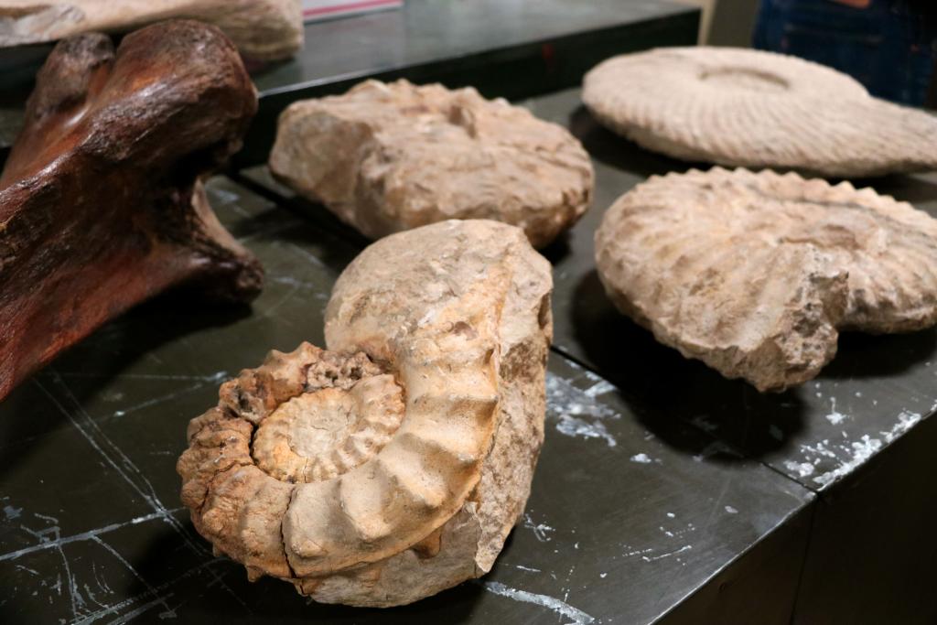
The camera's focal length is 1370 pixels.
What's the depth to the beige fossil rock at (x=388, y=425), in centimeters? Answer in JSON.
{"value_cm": 71.5}
